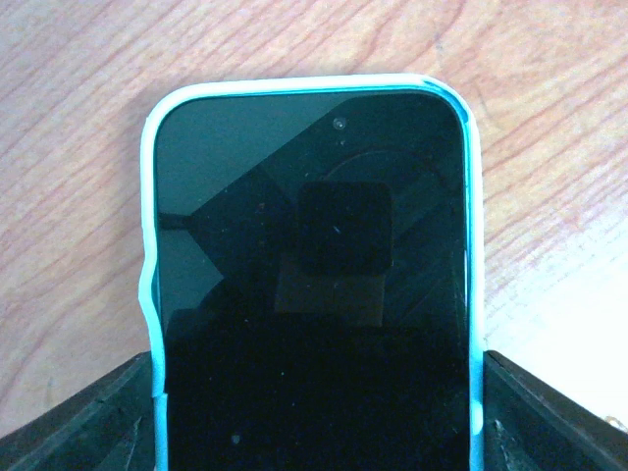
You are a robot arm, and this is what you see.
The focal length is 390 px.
What's the depth to the phone at pixel (314, 294) in centimetres? -> Approximately 8.9 centimeters.
Please compute the straight-line distance between the phone at pixel (314, 294) and the blue case at pixel (150, 196). Report lengths in centimetres. -> Approximately 4.5 centimeters.
Distance, point (175, 325) to point (447, 340) in centimetres? -> Approximately 6.4 centimeters.
Estimate how far from the lens point (500, 200) is. Report lengths in centimetres. -> Approximately 9.6 centimeters.
